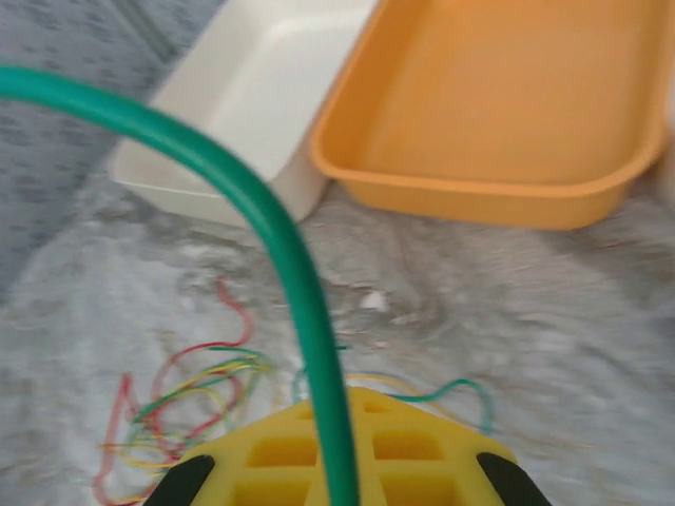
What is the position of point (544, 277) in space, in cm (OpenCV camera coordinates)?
(14.7, 1.7, 29.3)

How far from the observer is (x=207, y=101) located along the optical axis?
553 mm

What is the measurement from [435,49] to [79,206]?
532 millimetres

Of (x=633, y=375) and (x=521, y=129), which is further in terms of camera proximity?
(x=521, y=129)

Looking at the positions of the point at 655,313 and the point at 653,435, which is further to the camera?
the point at 655,313

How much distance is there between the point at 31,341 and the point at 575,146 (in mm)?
609

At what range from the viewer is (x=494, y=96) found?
38.7 cm

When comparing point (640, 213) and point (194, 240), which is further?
point (194, 240)

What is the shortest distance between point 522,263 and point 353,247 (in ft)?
0.460

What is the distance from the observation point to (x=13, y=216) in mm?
608

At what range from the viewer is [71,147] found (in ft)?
2.186

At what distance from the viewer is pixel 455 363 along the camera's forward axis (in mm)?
287

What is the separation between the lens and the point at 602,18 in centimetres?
38.0

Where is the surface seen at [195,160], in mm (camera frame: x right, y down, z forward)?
(-15, -10, 43)

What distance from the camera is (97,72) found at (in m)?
0.690

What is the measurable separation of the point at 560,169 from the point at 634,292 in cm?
11.0

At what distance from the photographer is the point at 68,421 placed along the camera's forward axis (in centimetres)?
40.1
